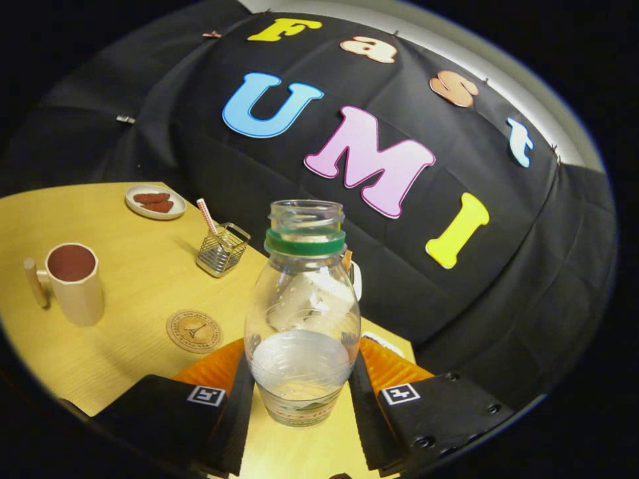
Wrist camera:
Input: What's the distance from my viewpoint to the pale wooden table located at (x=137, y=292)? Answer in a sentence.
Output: Seen from the camera, the pale wooden table located at (x=137, y=292) lies at a depth of 10.0 inches.
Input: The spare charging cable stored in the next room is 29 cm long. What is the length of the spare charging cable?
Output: 29 cm
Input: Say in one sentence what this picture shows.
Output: A gripper holds a clear, uncapped bottle with some liquid in it over a pale wooden table, in front of a black cloth backdrop with colourful letters.
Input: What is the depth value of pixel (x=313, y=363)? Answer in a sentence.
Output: From where the picture was taken, pixel (x=313, y=363) is about 3.4 inches away.
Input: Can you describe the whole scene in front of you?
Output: My two gripper fingers, with orange pads and black-and-white markers, are holding a clear bottle with a green ring around its neck. On the light wooden table are a mug, a round coaster, a small wire basket and a white dish with reddish-brown items on it. Behind the table hangs a black cloth with large colourful letters reading 'Fast UMI'.
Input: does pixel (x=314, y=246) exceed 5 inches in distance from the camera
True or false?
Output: False.
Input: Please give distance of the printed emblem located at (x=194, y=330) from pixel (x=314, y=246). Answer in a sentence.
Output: The printed emblem located at (x=194, y=330) and pixel (x=314, y=246) sit about 11.5 inches from each other.
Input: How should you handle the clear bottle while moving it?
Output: Keep it upright with a steady, gentle grip, since it has no cap and the liquid inside could spill.
